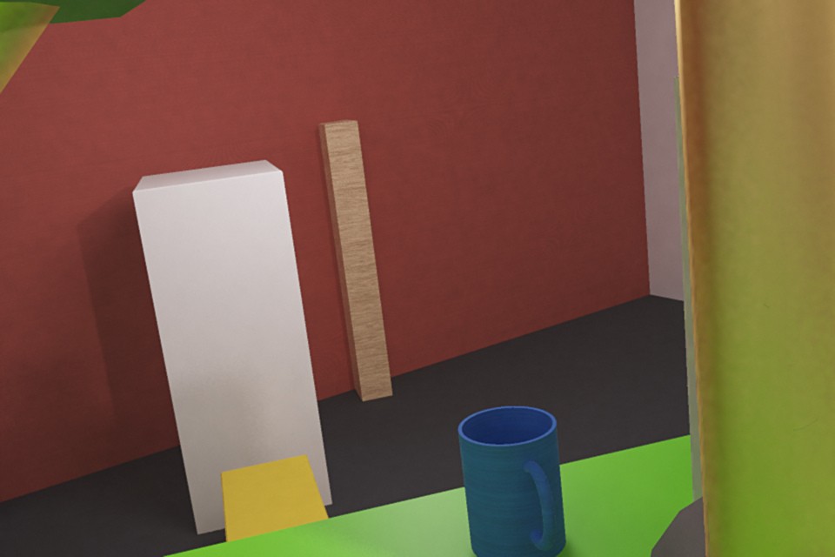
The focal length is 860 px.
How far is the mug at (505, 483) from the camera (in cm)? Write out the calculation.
Real size ≈ 8.1 cm
Edges: (464, 487), (560, 479)
Apparent size = √((560 − 464)² + (487 − 479)²) = 96 px
Depth = focal length × real size ÷ apparent size = 860 × 8.1 ÷ 96 = 72.6 cm
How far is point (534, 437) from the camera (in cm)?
78.0
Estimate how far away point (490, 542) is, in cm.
73.4
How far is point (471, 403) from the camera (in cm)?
364.4
